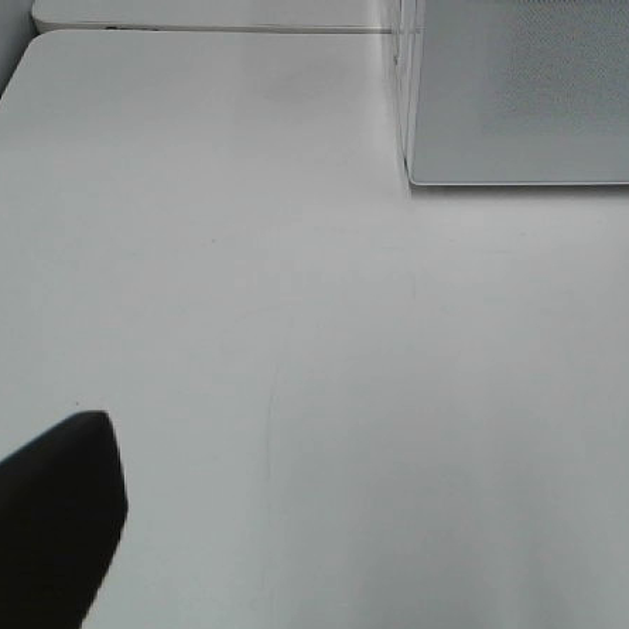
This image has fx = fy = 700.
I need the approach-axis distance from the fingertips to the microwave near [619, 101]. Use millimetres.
I'd say 395 millimetres.

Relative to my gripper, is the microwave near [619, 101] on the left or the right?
Hmm, right.

